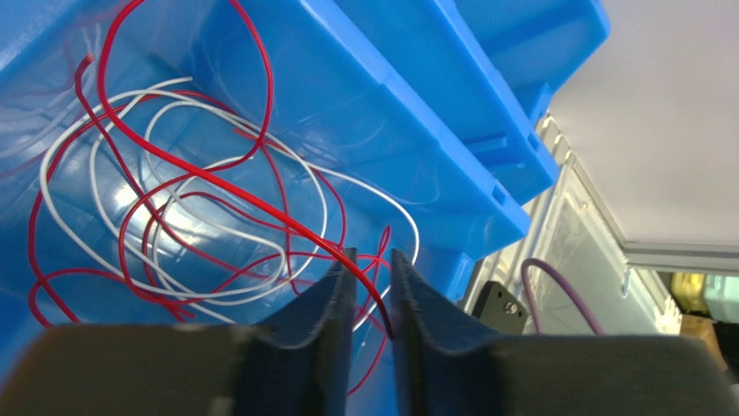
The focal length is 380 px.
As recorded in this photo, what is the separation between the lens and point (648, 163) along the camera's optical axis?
427 millimetres

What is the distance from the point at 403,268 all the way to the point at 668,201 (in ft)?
1.62

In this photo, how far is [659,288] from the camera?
64.1 cm

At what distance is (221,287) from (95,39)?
132mm

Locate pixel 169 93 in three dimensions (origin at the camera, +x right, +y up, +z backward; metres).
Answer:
(-0.103, 0.059, -0.187)

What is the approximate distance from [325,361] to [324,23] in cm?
11.3

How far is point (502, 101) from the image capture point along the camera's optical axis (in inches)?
7.43

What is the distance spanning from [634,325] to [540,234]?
30.5 centimetres

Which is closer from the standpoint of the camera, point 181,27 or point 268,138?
point 181,27

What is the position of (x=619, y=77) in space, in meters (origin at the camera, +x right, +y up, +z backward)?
(0.236, 0.130, -0.358)

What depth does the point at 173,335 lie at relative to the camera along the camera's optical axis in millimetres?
33

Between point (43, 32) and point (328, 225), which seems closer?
point (43, 32)

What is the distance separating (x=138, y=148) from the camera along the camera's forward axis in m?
0.18

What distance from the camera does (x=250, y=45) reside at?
6.21 inches

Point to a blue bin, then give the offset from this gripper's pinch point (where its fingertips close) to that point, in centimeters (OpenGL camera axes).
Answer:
(364,95), offset (-0.4, 6.8, -0.9)

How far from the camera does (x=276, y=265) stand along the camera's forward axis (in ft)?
0.74

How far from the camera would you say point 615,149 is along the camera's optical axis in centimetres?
43.5

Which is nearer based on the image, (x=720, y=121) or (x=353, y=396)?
(x=353, y=396)
